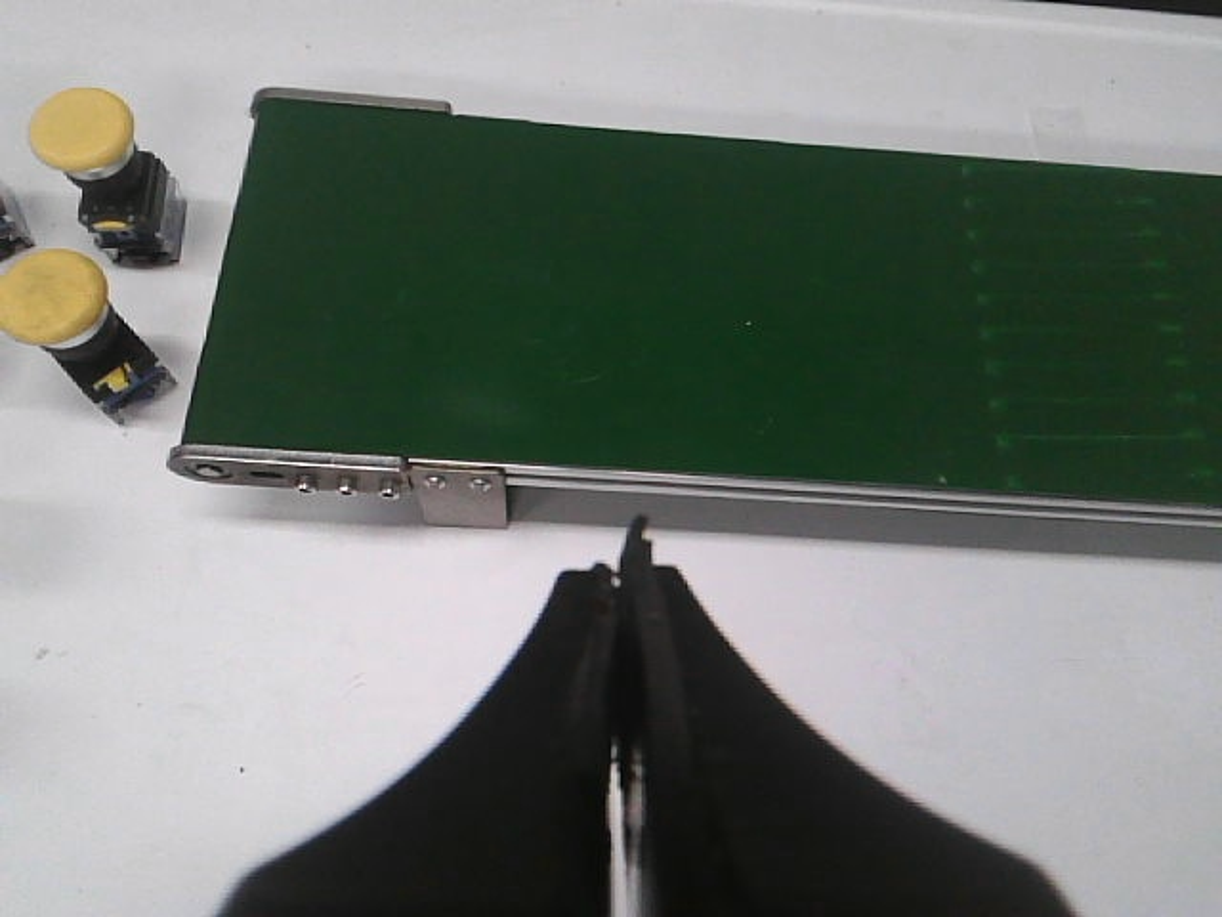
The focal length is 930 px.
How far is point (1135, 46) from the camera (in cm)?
52.5
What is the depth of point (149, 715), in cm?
35.2
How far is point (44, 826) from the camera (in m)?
0.34
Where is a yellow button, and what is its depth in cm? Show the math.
Location: (83, 128)
Edge pixels: (29, 129), (132, 129)
Size in pixels = 132 - 29 = 103 px
Actual size ≈ 3.7 cm
Distance = focal length · actual size / size in pixels = 930 · 3.7 / 103 = 33.4 cm
